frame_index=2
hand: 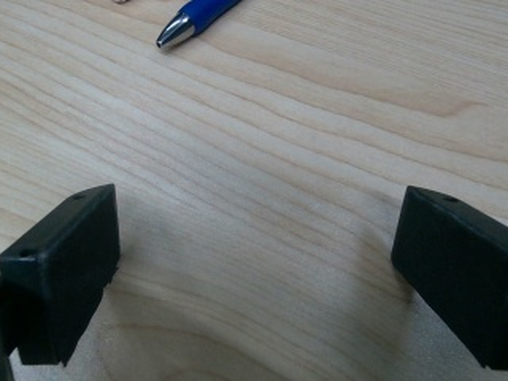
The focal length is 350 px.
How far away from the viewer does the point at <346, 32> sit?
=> 5.9 in
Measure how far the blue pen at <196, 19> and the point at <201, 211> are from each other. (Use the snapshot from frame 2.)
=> 3.2 in
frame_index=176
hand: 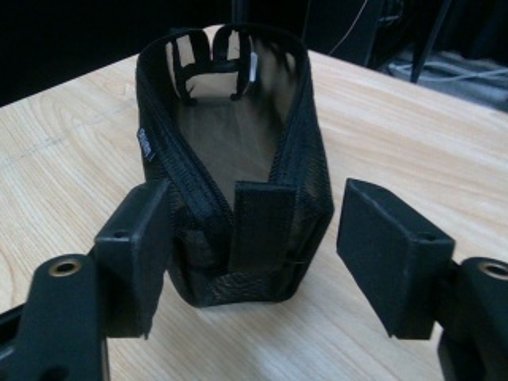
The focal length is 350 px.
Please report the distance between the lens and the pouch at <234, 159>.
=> 9.4 in
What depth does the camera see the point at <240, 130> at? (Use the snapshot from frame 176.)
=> 10.1 in
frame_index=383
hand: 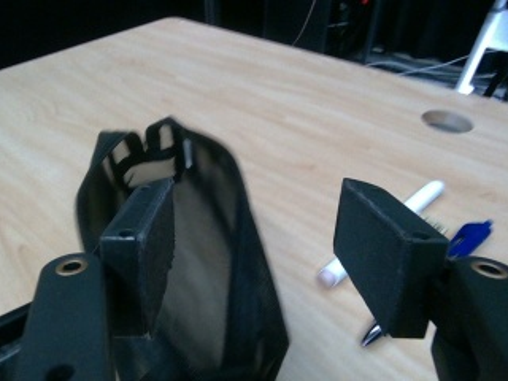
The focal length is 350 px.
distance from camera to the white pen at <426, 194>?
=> 11.2 in
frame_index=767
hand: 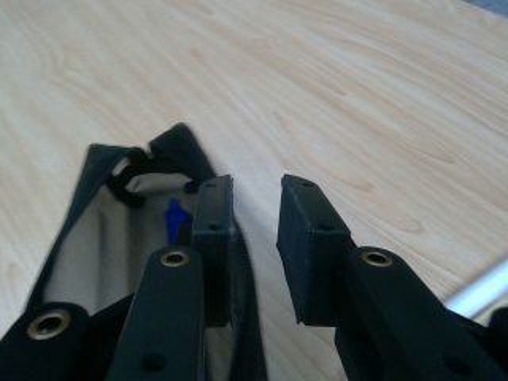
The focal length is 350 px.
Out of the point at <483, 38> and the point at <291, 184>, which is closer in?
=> The point at <291, 184>
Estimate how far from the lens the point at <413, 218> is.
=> 9.4 in
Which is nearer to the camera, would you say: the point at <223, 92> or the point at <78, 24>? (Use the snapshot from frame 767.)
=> The point at <223, 92>
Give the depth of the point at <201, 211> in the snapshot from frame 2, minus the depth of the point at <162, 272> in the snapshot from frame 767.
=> 1.7 in
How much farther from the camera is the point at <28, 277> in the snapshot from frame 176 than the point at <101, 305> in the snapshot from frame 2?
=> 2.9 in
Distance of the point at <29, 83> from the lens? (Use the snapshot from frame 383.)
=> 17.8 in
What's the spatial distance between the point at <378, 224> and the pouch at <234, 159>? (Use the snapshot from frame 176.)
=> 6.4 in
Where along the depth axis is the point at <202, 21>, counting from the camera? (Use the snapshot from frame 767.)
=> 14.3 in
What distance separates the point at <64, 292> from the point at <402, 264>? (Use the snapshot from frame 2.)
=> 3.4 in
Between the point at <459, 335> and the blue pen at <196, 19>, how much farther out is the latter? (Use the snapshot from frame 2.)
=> 2.5 in
